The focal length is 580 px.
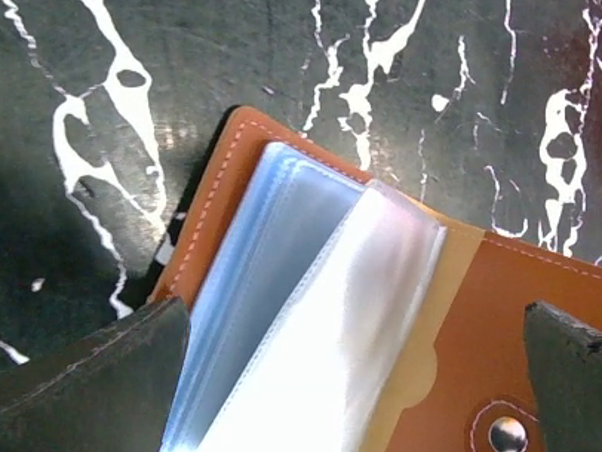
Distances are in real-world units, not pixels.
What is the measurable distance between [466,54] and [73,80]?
0.122 metres

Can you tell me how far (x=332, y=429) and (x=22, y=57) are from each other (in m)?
0.128

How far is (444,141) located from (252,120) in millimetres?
69

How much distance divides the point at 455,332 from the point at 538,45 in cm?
11.1

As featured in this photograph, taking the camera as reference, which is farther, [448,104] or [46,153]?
[448,104]

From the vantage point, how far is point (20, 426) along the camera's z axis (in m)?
0.081

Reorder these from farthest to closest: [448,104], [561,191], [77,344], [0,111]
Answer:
[561,191]
[448,104]
[0,111]
[77,344]

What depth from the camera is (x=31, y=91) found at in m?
0.144

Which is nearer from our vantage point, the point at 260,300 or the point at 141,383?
the point at 141,383

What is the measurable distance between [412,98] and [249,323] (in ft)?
0.290

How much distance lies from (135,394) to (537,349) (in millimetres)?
90

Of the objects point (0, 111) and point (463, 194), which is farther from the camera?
point (463, 194)

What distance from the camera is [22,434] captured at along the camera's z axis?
82mm

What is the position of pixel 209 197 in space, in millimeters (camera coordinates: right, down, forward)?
(-24, -7, 159)

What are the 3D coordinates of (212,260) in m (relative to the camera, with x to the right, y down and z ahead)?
(-0.024, 0.009, 0.162)

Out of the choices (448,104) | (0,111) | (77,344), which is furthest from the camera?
(448,104)

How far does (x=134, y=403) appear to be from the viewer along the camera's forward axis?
119mm

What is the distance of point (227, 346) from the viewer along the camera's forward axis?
6.32 inches

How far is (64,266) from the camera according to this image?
0.503 feet

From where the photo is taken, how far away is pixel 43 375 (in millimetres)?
95

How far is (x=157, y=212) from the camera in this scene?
160mm

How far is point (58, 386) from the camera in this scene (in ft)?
0.298

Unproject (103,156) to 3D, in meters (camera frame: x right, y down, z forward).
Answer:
(-0.050, -0.018, 0.153)
